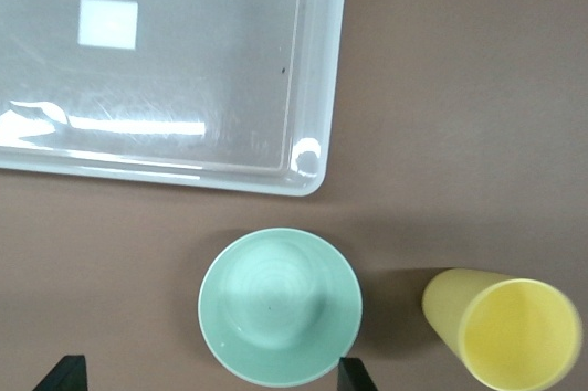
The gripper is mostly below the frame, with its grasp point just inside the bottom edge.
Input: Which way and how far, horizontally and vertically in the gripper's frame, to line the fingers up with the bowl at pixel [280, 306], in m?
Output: right: 0.044 m and down: 0.026 m
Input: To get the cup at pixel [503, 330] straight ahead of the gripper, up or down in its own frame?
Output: down
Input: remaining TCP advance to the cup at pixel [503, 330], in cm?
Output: 15.8 cm
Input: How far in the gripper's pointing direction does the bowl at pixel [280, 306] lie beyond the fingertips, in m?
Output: 0.192 m
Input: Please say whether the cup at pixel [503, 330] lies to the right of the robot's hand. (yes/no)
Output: yes
